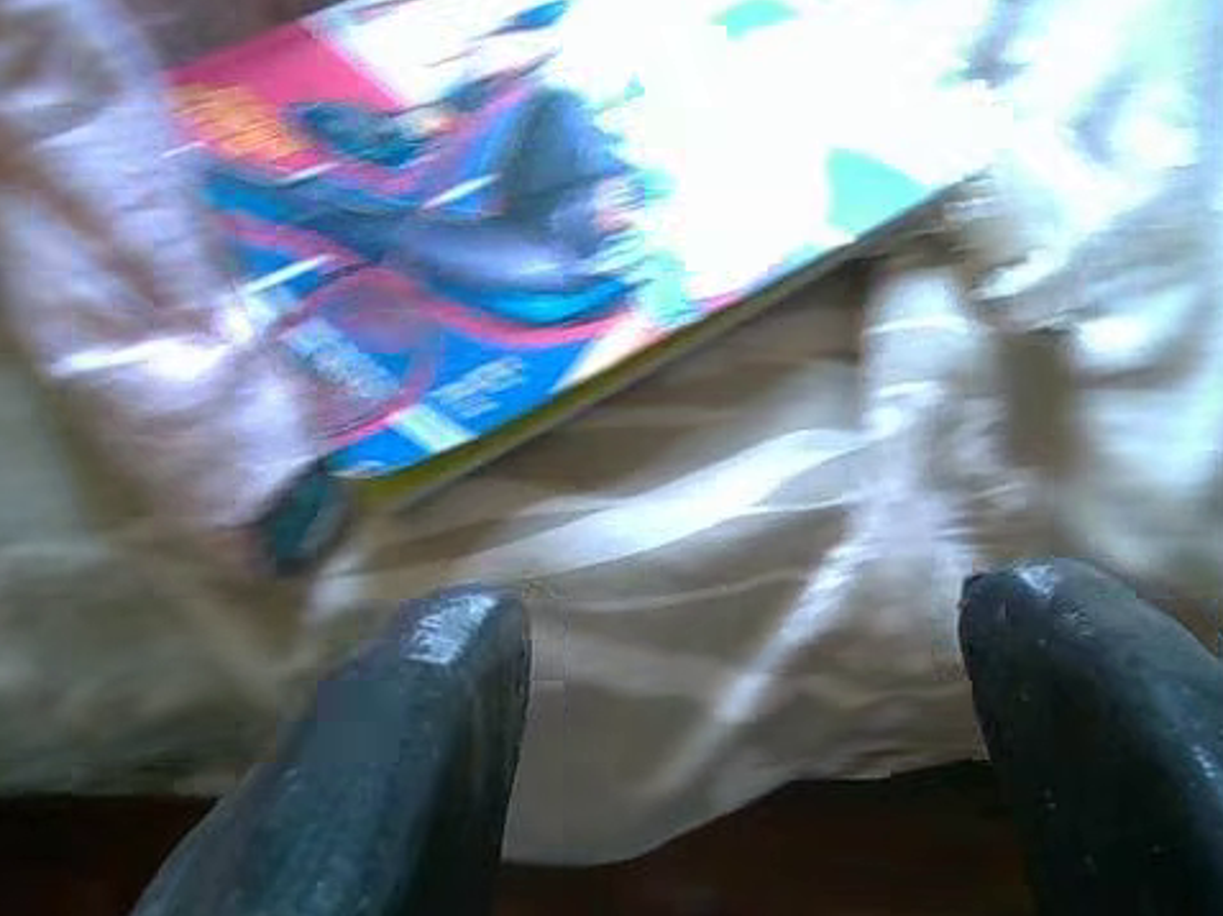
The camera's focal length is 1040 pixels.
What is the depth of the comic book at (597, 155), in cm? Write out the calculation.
Real size ≈ 23.8 cm
Endpoints: (243, 300), (959, 8)
Apparent size = √((959 - 243)² + (300 - 8)²) = 773 px
Depth = focal length · real size / apparent size = 1040 · 23.8 / 773 = 32.0 cm
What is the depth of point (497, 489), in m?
0.298
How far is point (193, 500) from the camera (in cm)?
28.3
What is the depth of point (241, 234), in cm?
29.2
